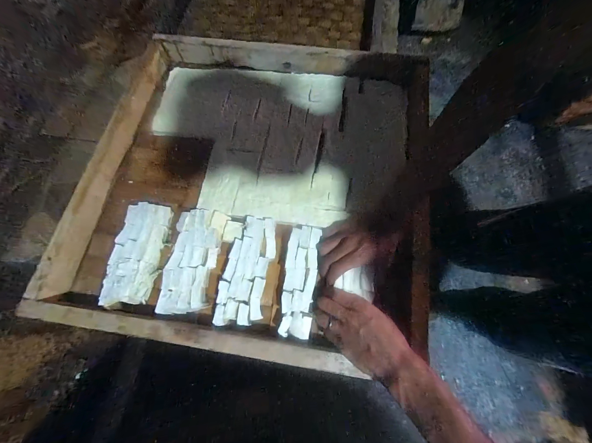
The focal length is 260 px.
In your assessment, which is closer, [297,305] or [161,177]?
[297,305]

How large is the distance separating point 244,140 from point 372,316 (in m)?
0.391

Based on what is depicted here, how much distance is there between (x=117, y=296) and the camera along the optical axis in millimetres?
411

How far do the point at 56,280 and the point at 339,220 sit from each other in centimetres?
47.3

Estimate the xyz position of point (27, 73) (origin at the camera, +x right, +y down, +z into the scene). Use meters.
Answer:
(-0.663, -0.365, 0.631)

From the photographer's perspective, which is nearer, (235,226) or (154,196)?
(235,226)

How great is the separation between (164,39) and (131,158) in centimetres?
29.1

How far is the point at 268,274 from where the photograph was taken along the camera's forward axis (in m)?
0.443

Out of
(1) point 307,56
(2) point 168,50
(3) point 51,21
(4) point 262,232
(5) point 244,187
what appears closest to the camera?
(4) point 262,232

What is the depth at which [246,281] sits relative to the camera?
0.408 meters

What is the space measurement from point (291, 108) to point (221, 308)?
411mm

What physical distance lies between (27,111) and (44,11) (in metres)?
0.293

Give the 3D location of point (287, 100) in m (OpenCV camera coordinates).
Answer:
(-0.018, -0.256, 0.540)

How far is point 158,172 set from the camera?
0.521m

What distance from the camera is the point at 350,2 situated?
2.506 feet

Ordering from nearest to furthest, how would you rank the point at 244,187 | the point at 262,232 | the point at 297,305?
the point at 297,305 < the point at 262,232 < the point at 244,187

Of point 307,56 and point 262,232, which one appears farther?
point 307,56

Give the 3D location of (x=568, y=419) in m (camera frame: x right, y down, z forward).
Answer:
(0.929, 0.678, 0.874)

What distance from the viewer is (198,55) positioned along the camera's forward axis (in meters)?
0.597

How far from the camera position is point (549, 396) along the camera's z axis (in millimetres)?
894

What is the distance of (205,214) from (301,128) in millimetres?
258

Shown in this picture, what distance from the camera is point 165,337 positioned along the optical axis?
36.8cm

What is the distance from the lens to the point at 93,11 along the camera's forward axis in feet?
2.303
